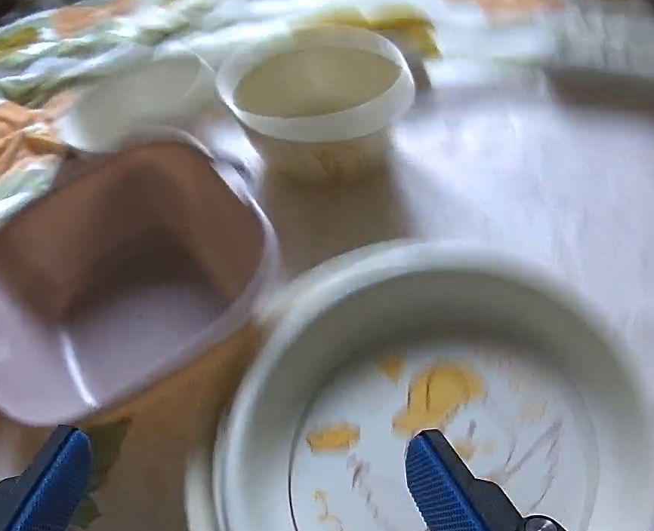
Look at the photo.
Is the spot at pixel (388, 339) more distant from the camera than 20 in?
No
Which is more close to camera, the spot at pixel (7, 180) or the spot at pixel (41, 303)?
The spot at pixel (41, 303)
What is the depth value of the spot at pixel (7, 326)?
8.1 in
Has the spot at pixel (516, 477) got more than 20 in of space between it and the camera?
No
Give the depth of the spot at pixel (235, 508) relative to the camera.
6.2 in
Please tell me the depth of the spot at pixel (223, 277) as seen from the camera.
10.2 in
Give an estimate of the distance between the spot at pixel (41, 303) and the spot at pixel (388, 339).
8.0 in
